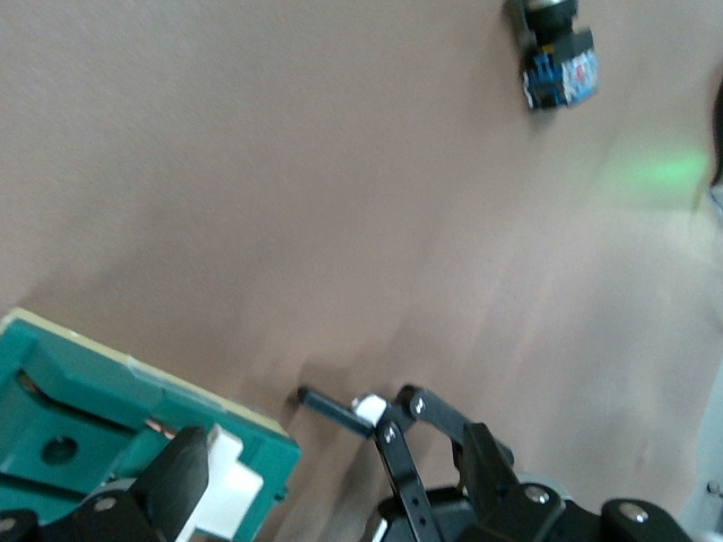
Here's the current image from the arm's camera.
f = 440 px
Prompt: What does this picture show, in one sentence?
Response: It shows a robot gripper's black fingers above a beige surface, with a teal-green part with a light edge at one side and a small black and blue device at the top.

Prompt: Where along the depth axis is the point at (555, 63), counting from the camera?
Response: 261 mm

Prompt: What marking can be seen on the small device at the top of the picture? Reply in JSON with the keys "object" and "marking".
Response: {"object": "small black and blue device", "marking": "a pale label with a small reddish mark"}

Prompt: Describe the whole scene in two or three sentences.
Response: Black jointed gripper fingers reach in from the bottom of the view over a plain, pinkish-beige surface. A teal-green part with a pale yellow edge sits at the lower left, partly behind one of the fingers. A small black and blue device is at the top right, and a green glow shows on the surface near the right edge.

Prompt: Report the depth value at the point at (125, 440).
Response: 134 mm

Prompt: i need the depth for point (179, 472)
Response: 127 mm

